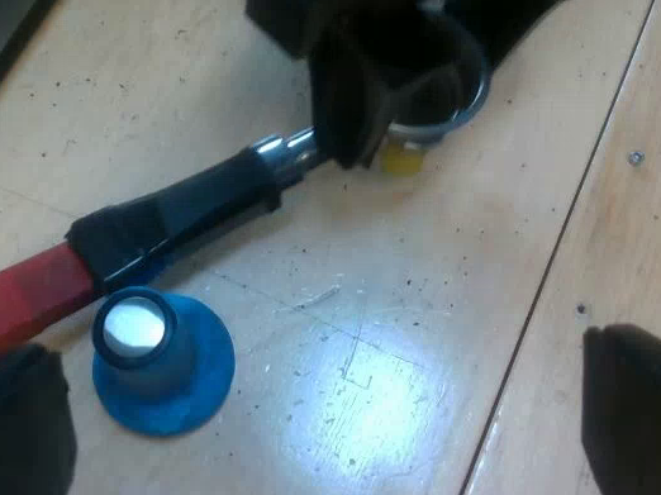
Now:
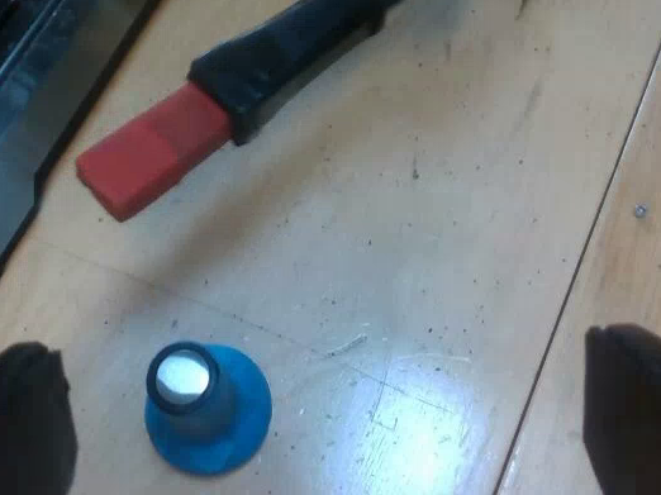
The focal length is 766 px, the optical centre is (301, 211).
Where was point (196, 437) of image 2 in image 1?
[150, 395]
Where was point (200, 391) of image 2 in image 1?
[154, 344]
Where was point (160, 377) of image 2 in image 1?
[108, 328]
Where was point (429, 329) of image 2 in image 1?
[408, 281]
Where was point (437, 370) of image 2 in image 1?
[415, 325]
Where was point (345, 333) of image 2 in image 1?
[316, 284]
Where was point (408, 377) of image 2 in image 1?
[383, 332]
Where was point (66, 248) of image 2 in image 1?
[5, 185]
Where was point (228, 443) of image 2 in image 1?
[185, 402]
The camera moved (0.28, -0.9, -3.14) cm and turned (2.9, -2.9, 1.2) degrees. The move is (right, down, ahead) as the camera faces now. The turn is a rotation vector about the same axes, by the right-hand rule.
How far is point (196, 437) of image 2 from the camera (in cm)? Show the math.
Same point in image 1: (150, 395)
Lens distortion: small
Without the rotation = (150, 395) rotated by (-2.9, 2.9, -1.2) degrees = (192, 438)
Disparity in x = 192 − 196 = -4 px, too small to triangulate
Depth ≈ 28.5 cm
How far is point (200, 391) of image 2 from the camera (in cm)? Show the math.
Same point in image 1: (154, 344)
Lens distortion: small
Without the rotation = (154, 344) rotated by (-2.9, 2.9, -1.2) degrees = (196, 386)
Disparity in y = 386 − 391 = -5 px, too small to triangulate
Depth ≈ 25.3 cm
